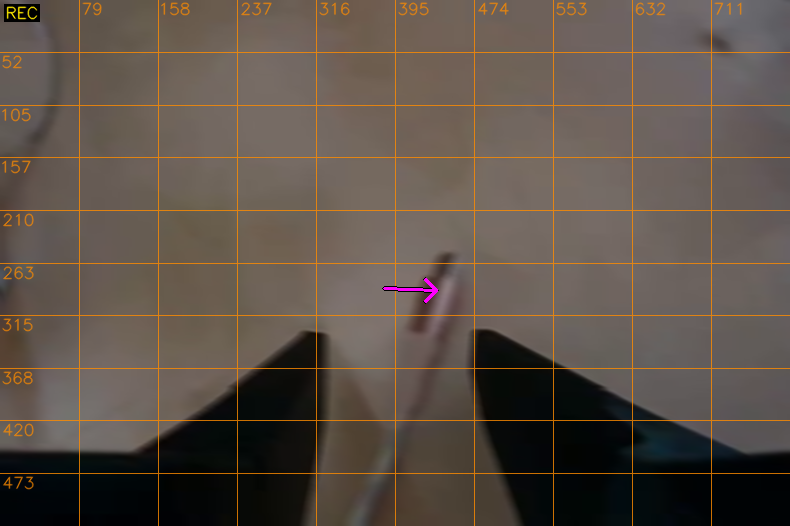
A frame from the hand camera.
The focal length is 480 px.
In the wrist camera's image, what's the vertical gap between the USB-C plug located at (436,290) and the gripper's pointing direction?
Up: 0.4 centimeters.
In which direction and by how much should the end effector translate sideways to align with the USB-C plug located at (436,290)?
Right: 1.4 centimeters.
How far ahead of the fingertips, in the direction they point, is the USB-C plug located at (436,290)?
2.7 centimeters.
